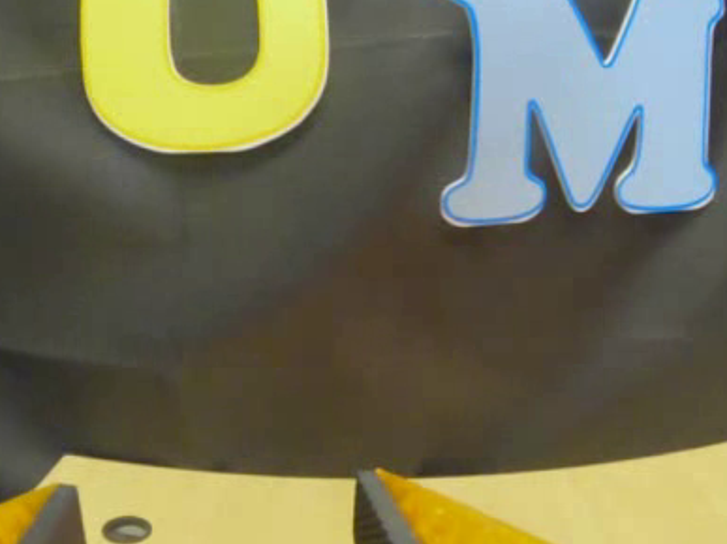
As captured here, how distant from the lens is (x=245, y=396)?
2.337 feet

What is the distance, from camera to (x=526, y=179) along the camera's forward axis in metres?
0.668

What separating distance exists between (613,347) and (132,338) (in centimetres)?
60.7

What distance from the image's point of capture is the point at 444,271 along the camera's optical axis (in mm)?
690

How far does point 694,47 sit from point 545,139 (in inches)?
11.04

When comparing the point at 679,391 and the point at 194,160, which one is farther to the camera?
the point at 679,391

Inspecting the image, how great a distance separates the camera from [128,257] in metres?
0.665

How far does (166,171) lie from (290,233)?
0.540 feet

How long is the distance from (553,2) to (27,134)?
674mm

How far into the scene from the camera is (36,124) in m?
0.639

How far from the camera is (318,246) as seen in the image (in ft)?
2.210

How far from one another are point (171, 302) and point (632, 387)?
61.4 centimetres

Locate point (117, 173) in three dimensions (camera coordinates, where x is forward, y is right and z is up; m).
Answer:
(0.647, -0.284, 0.130)

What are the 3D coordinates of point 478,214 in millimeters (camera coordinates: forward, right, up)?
(672, 132, 71)

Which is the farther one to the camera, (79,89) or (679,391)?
(679,391)

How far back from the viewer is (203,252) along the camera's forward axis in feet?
2.193

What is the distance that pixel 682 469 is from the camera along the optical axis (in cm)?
71.7

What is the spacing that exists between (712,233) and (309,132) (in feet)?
1.818

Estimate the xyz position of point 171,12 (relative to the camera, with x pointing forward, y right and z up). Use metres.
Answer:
(0.626, -0.215, 0.353)

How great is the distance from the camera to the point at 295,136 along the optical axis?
2.134ft

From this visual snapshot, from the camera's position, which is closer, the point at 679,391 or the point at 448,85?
the point at 448,85
